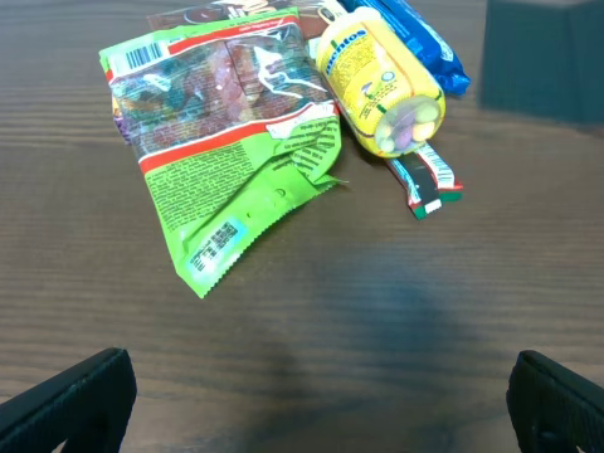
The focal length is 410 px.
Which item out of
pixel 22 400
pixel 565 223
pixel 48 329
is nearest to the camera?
pixel 22 400

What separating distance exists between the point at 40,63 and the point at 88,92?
0.08m

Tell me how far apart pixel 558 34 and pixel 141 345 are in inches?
17.62

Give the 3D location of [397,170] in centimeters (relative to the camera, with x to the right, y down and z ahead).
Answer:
(6.3, -3.7, 27.0)

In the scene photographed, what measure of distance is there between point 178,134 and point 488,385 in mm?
222

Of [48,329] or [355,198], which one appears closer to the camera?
[48,329]

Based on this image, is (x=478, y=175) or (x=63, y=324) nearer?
(x=63, y=324)

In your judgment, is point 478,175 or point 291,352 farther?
point 478,175

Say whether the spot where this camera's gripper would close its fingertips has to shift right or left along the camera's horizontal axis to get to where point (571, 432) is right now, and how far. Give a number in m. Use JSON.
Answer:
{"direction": "right", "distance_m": 0.046}

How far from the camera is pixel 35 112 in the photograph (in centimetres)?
33.8

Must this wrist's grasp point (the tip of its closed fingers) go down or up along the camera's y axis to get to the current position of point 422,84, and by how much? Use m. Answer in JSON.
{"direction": "up", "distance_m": 0.113}

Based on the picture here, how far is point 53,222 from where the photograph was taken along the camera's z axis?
0.27 meters

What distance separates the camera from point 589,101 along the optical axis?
1.051 ft

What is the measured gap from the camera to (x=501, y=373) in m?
0.20

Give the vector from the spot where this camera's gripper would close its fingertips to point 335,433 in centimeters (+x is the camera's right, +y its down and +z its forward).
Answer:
(1.3, 6.2, 9.2)

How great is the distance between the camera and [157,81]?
0.26 meters

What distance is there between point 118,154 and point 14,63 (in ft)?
0.59

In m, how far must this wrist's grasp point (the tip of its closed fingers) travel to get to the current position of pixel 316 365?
0.12

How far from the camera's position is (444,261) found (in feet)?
0.78

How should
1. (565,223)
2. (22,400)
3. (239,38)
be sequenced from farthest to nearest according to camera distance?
(239,38)
(565,223)
(22,400)

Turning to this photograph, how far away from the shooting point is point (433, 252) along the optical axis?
24.2 centimetres

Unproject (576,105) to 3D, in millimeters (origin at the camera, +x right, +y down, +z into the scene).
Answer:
(221, -98, 318)

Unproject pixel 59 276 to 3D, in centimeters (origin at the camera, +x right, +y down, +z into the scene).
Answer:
(-14.2, 2.9, 24.4)

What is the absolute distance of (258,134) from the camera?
0.26 meters

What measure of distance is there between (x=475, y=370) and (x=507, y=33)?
1.117 ft

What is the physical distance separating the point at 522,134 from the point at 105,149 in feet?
1.03

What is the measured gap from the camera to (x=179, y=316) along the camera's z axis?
8.87 inches
